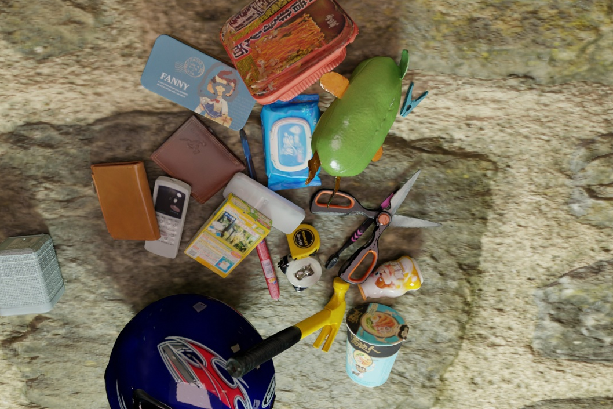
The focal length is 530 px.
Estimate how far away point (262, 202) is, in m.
0.862
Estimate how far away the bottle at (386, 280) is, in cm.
92.6
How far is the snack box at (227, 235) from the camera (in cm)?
88.9
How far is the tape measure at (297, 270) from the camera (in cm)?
93.2
